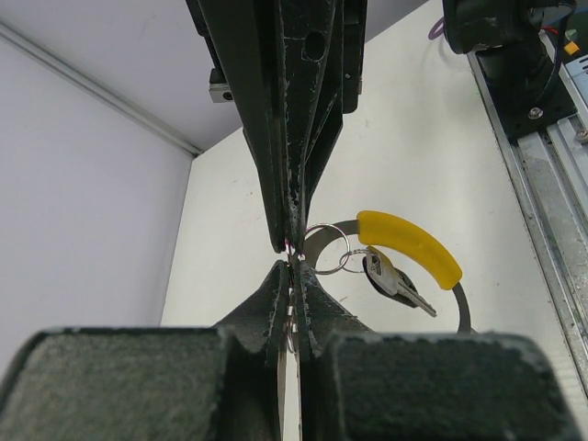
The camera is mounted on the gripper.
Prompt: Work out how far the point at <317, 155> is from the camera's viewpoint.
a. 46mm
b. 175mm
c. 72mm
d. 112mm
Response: b. 175mm

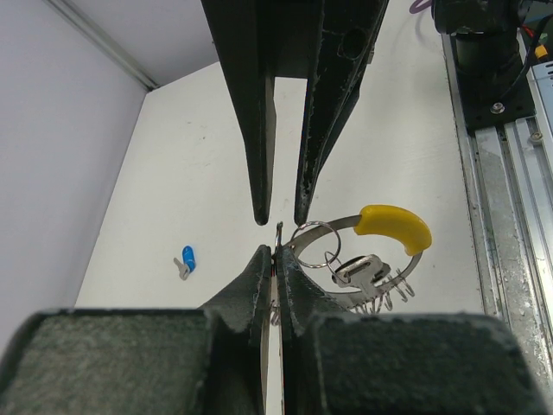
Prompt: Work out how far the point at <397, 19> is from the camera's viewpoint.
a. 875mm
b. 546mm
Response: b. 546mm

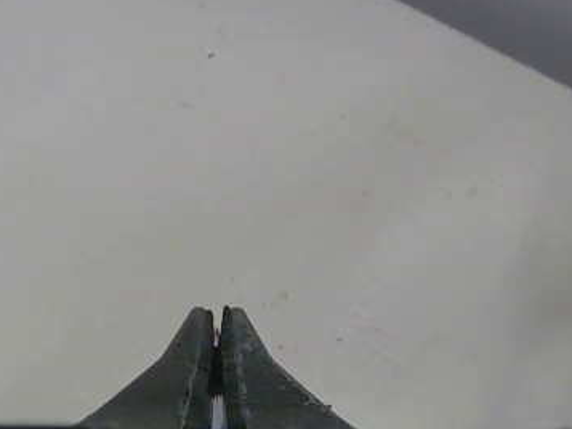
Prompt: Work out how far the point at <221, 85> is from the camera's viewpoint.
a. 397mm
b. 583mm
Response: b. 583mm

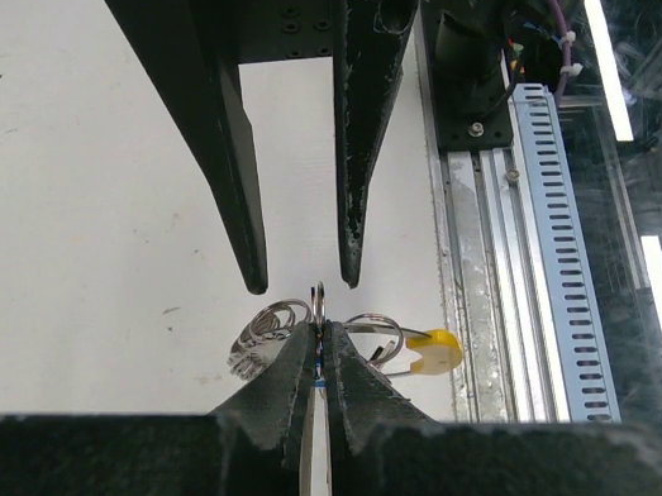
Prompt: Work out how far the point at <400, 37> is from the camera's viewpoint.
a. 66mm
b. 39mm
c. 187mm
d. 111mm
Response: d. 111mm

